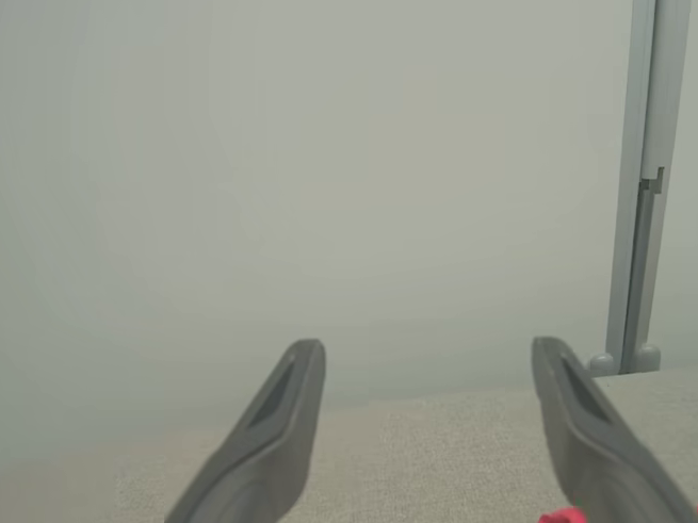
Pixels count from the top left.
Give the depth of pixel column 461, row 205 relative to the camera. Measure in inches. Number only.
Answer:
26.2
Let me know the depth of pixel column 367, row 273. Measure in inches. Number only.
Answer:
27.2
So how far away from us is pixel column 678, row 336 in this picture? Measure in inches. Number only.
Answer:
28.6
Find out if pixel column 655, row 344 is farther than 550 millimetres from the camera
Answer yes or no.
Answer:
yes
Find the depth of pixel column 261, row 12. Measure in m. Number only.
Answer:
0.613
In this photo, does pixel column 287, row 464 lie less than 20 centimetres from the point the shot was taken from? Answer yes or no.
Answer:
yes
